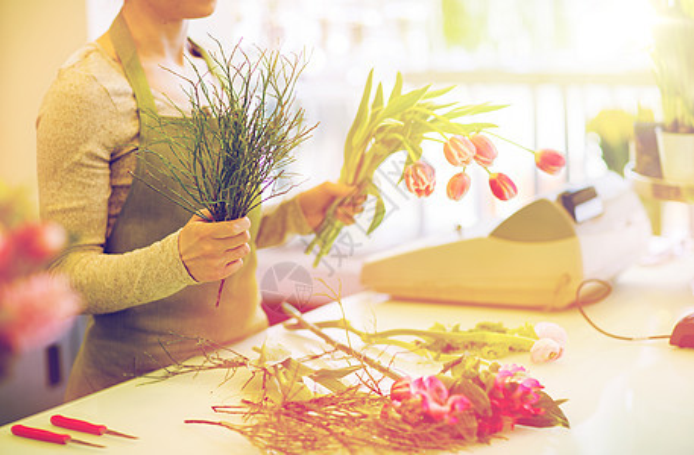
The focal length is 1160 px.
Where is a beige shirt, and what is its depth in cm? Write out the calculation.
Location: (104, 185)
Edges: (58, 73), (164, 294)
Span in pixels = √((164 - 58)² + (294 - 73)²) = 245 px
Actual span ≈ 34.8 cm
Distance = focal length × actual span / span in pixels = 1160 × 34.8 / 245 = 164.8 cm
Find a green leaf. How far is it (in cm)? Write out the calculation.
Location: (359, 117)
Edges: (345, 163), (372, 70)
Span in pixels = √((372 - 345)² + (163 - 70)²) = 97 px
Actual span ≈ 15.7 cm
Distance = focal length × actual span / span in pixels = 1160 × 15.7 / 97 = 187.8 cm
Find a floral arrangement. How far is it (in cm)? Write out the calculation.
Location: (233, 135)
Edges: (187, 208), (281, 56)
Span in pixels = √((281 - 187)² + (208 - 56)²) = 179 px
Actual span ≈ 23.8 cm
Distance = focal length × actual span / span in pixels = 1160 × 23.8 / 179 = 154.2 cm
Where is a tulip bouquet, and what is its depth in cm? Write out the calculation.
Location: (409, 138)
Edges: (342, 169), (555, 150)
Span in pixels = √((555 - 342)² + (169 - 150)²) = 214 px
Actual span ≈ 33.4 cm
Distance = focal length × actual span / span in pixels = 1160 × 33.4 / 214 = 181.0 cm
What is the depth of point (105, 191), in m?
1.667
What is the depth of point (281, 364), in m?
1.554
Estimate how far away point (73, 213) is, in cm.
164.1
